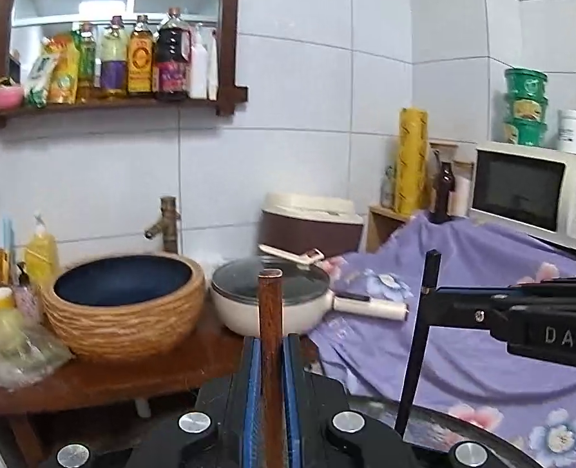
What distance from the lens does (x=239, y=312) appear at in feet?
2.79

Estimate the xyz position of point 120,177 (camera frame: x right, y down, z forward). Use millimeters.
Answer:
(-476, -163, 1046)

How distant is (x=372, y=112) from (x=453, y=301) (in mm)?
1318

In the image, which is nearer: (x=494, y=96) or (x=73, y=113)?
(x=73, y=113)

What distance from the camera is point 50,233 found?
38.62 inches

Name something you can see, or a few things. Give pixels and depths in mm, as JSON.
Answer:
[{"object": "brown wooden chopstick", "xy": [270, 327], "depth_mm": 115}]

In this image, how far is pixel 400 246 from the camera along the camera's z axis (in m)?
1.24

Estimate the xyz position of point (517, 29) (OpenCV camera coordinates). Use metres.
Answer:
(0.868, -0.769, 1.157)

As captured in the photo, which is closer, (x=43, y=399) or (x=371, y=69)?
(x=43, y=399)

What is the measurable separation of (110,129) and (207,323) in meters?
0.60

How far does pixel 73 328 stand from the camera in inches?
27.38

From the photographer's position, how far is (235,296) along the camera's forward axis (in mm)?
851

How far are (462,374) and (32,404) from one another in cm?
93.2

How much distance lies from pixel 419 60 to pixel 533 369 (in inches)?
46.48

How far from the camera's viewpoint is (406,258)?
1194 millimetres

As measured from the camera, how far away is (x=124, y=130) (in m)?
1.02

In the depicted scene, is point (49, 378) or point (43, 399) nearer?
point (43, 399)

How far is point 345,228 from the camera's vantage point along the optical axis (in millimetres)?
1138
